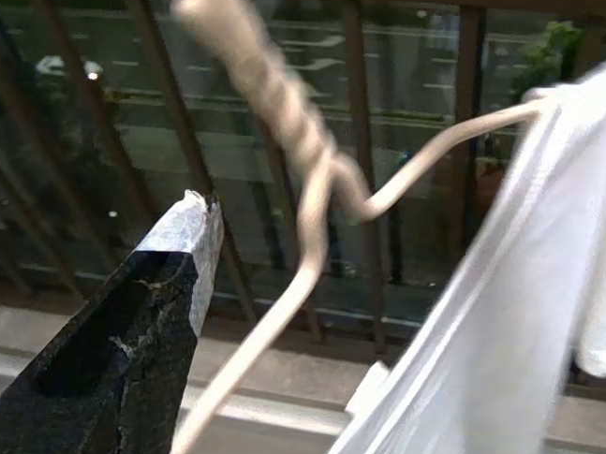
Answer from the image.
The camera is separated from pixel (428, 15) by 25.9 in.
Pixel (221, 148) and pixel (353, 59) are 11.2 in apart.
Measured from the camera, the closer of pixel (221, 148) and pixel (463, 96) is pixel (463, 96).
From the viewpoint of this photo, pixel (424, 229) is 36.9 in away.
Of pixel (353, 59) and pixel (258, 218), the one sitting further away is pixel (258, 218).
